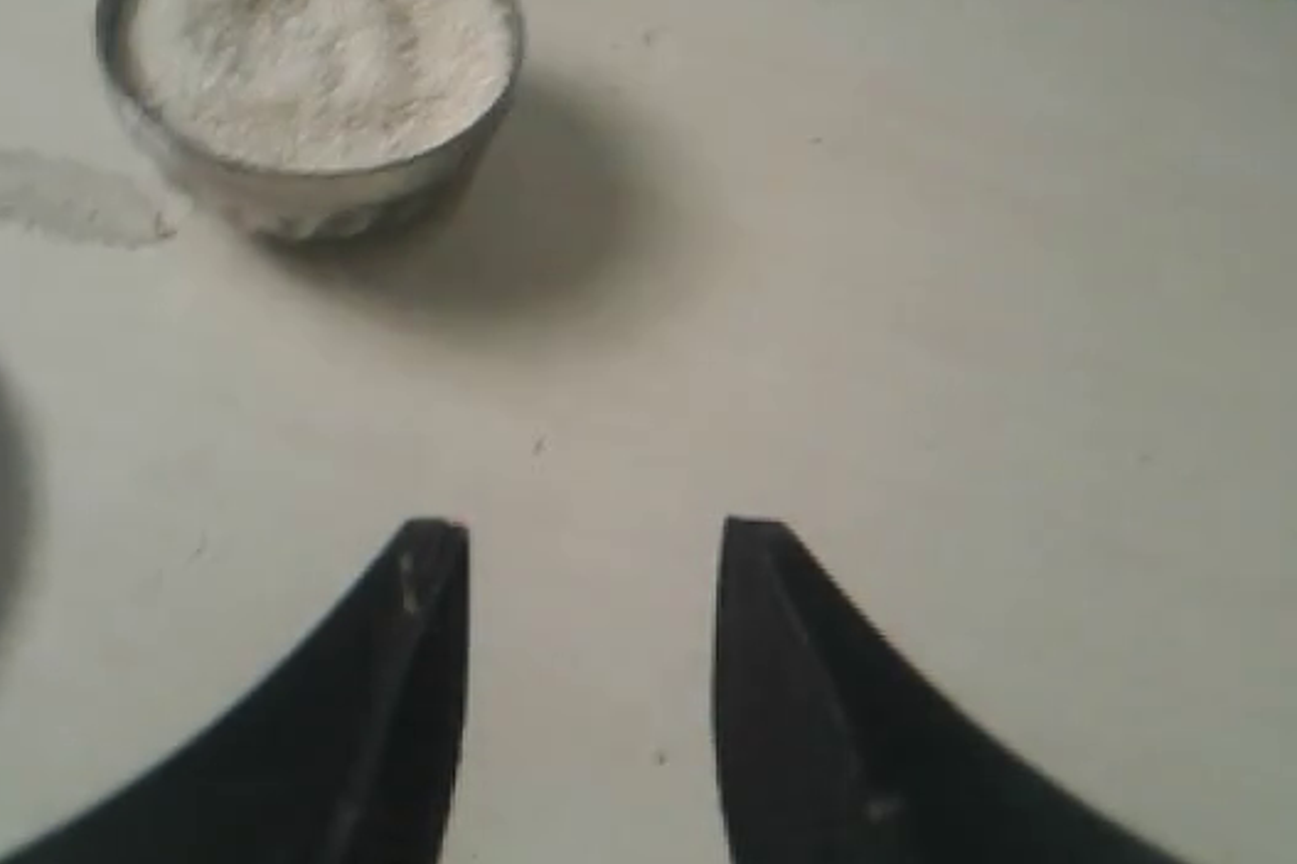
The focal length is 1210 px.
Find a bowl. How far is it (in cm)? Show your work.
Location: (284, 203)
Opposite edges: (99, 62), (520, 62)
Size in the image = 520 - 99 = 421 px
True size ≈ 13.4 cm
Distance = focal length · true size / size in the image = 1210 · 13.4 / 421 = 38.5 cm
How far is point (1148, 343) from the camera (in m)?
0.48
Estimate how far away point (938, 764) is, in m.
0.08
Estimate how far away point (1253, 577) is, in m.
0.42
